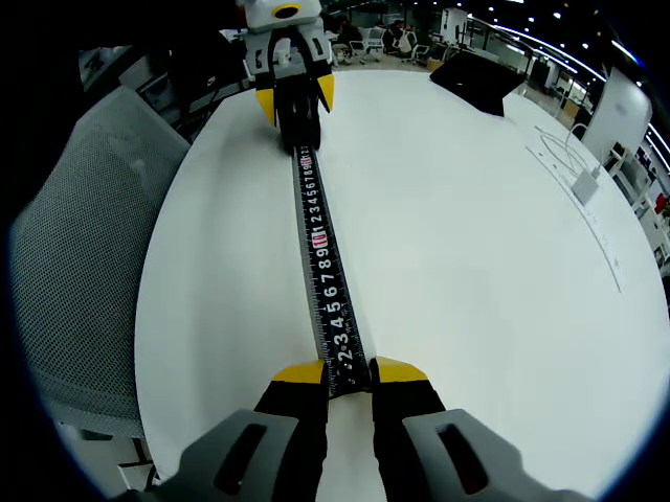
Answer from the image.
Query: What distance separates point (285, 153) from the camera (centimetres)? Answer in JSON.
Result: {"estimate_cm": 23.7}
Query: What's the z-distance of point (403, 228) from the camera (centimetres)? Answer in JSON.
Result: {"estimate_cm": 17.4}
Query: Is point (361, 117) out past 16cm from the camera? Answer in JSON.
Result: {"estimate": true}
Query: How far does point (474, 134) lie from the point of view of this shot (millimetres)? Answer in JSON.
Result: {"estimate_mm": 263}
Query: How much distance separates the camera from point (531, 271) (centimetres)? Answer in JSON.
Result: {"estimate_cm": 14.8}
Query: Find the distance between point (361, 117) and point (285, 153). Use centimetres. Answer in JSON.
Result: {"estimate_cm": 13.2}
